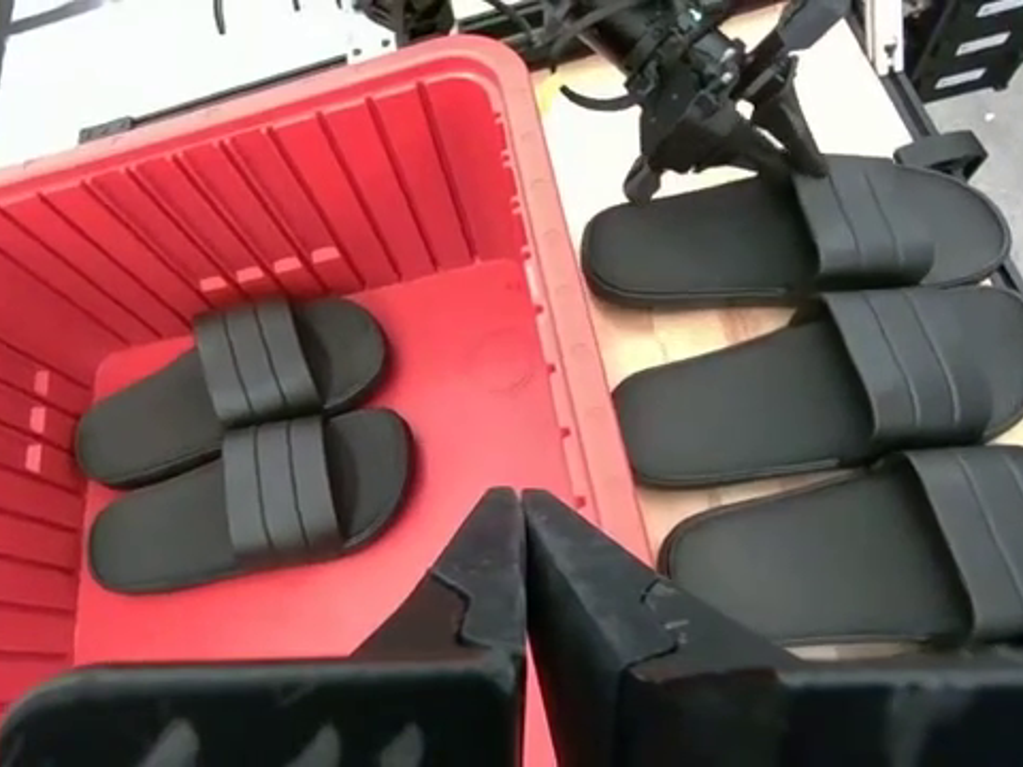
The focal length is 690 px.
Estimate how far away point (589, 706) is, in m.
0.07
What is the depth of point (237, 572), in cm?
49.8
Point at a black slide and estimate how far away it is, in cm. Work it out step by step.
Location: (286, 361)
Endpoints: (78, 437), (377, 324)
Span in the image = √((377 - 78)² + (437 - 324)²) = 320 px
Physical span ≈ 26.2 cm
Distance from the camera = focal length × physical span / span in the image = 690 × 26.2 / 320 = 56.5 cm
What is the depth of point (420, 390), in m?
0.55
